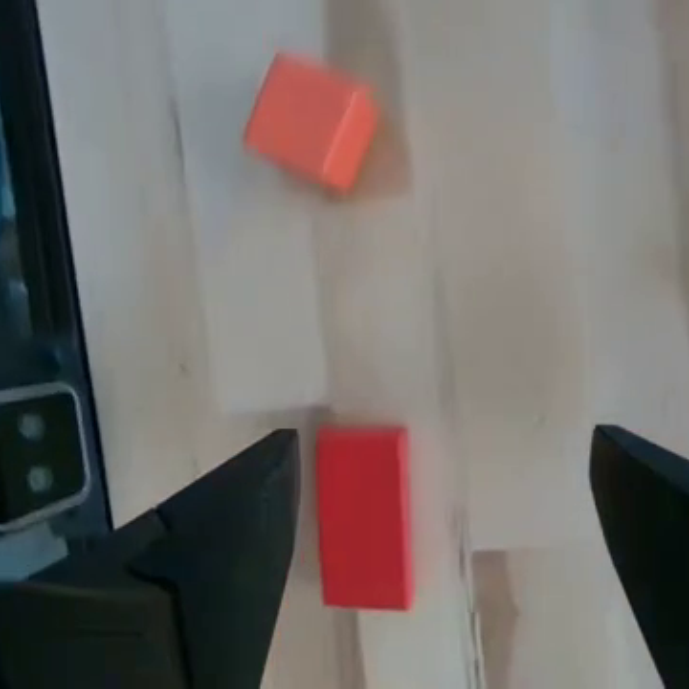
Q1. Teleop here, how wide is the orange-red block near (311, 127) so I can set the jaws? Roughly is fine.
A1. Roughly 4 cm.

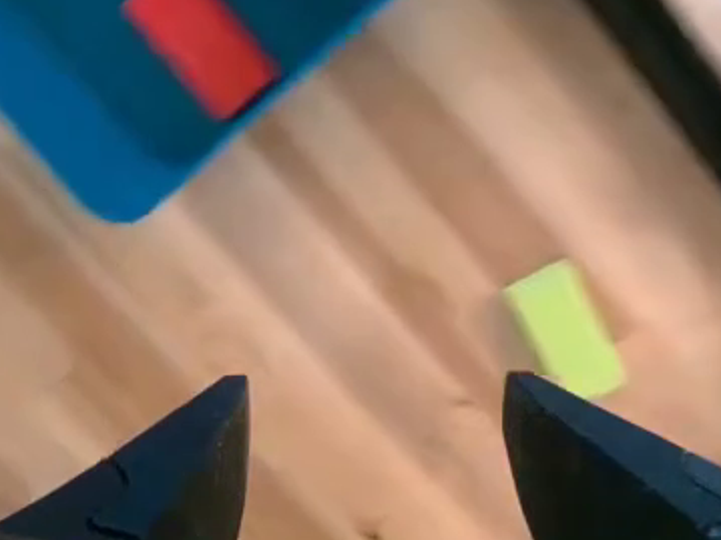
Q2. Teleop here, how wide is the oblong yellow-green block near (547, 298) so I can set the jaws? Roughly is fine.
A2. Roughly 3 cm.

